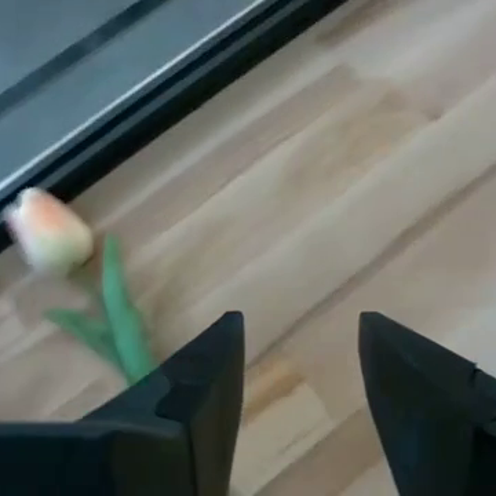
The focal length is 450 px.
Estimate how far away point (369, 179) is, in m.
0.24
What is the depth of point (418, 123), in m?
0.24
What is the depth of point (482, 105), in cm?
24.3
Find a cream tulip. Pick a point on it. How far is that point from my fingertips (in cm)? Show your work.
Where the fingertips would meet: pixel (304, 330), depth: about 11.0 cm
Cream tulip: pixel (48, 232), depth: about 22.6 cm
Ahead = object depth - fingertip depth = 22.6 - 11.0 = 11.6 cm
Right of the fingertips: about -11.9 cm
Down from the fingertips: about -2.9 cm
Total distance = sqrt(ahead^2 + right^2 + down^2) = sqrt(11.6^2 + (-11.9)^2 + (-2.9)^2) = 16.9 cm
